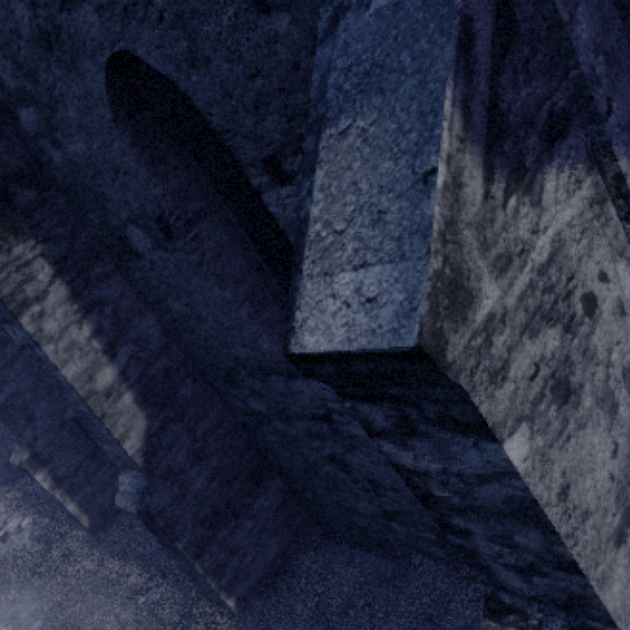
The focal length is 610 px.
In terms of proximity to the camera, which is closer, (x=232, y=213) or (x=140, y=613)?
(x=232, y=213)

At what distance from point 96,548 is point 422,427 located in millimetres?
8565

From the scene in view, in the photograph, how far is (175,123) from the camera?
14.8 ft

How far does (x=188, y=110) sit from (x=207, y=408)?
3.14 meters

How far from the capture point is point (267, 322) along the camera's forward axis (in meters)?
5.22

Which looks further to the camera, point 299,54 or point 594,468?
point 299,54

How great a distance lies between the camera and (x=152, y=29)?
356 centimetres

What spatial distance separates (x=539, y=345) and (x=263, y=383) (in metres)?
3.47

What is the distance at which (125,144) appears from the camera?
4417 mm

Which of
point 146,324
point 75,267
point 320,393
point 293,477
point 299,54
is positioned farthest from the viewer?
point 293,477

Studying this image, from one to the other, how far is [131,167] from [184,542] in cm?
376

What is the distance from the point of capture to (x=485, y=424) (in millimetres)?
2217

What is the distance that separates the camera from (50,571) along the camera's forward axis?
9708mm

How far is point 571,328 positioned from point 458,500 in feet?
2.67

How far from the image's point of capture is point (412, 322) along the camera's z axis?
204cm

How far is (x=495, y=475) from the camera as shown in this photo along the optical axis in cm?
240

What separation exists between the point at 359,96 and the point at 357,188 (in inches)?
14.4

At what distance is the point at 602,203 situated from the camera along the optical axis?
2.79m

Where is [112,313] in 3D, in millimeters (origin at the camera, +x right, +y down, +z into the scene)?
(-1993, -14, 5738)

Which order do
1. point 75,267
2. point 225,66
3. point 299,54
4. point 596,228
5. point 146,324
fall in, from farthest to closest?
point 146,324, point 75,267, point 225,66, point 299,54, point 596,228

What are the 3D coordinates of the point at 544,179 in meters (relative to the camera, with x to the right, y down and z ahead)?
(0.79, -0.47, 2.50)

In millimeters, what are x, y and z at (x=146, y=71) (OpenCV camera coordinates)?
(-1201, -1666, 4319)
